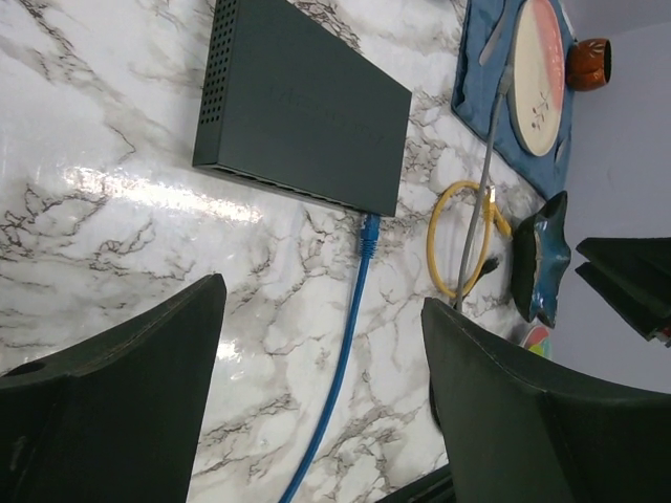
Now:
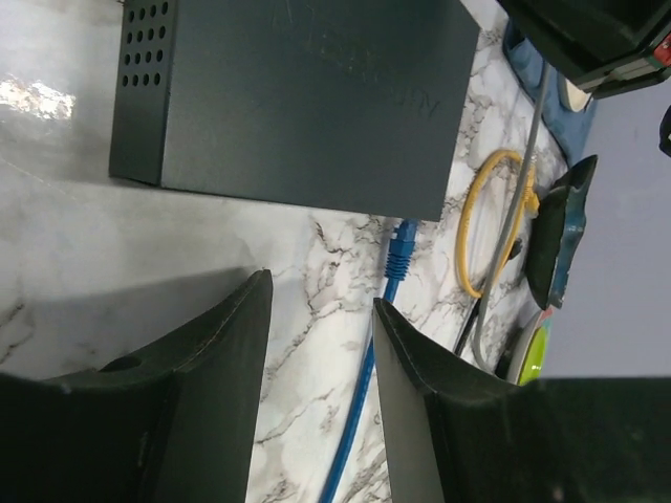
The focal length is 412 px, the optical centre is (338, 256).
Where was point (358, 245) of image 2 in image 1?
[337, 232]
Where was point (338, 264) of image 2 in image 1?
[323, 242]
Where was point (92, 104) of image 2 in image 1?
[187, 132]
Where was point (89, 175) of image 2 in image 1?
[183, 165]
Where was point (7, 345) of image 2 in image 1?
[143, 241]
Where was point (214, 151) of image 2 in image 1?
[242, 150]
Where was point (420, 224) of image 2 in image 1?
[388, 227]
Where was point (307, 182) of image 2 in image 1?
[292, 173]
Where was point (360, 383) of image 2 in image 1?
[346, 338]
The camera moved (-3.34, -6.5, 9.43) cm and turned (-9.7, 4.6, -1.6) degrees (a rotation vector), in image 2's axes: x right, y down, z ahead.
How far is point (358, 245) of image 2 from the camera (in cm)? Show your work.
Same point in image 1: (337, 232)
Lens distortion: small
With the camera's turn undone = (337, 232) rotated by (9.7, -4.6, 1.6) degrees = (305, 160)
Parallax in y = 160 - 245 = -85 px
Pixels from centre = 160 - 256 = -96 px
Depth = (focal length · move down - pixels from centre · move ahead) / parallax = (412 · (-6.5) - (-96) · 9.43) / (-85) = (-2678 - (-905.28)) / (-85) = -1772.72 / (-85) = 20.9 cm
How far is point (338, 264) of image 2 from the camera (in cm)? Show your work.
Same point in image 1: (323, 242)
Lens distortion: small
With the camera's turn undone = (323, 242) rotated by (9.7, -4.6, 1.6) degrees = (290, 170)
Parallax in y = 170 - 264 = -94 px
Pixels from centre = 170 - 256 = -86 px
Depth = (focal length · move down - pixels from centre · move ahead) / parallax = (412 · (-6.5) - (-86) · 9.43) / (-94) = (-2678 - (-810.98)) / (-94) = -1867.02 / (-94) = 19.9 cm
